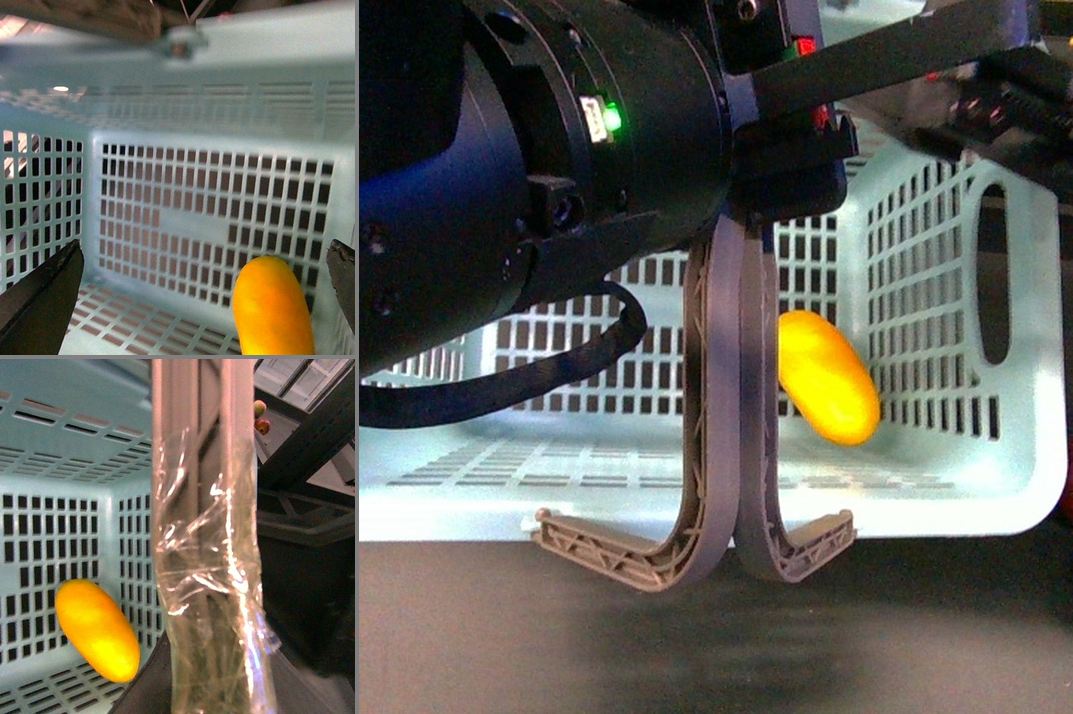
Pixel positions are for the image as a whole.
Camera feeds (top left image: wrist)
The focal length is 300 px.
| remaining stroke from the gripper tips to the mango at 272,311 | 7.7 centimetres |
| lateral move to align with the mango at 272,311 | 7.1 centimetres to the right |
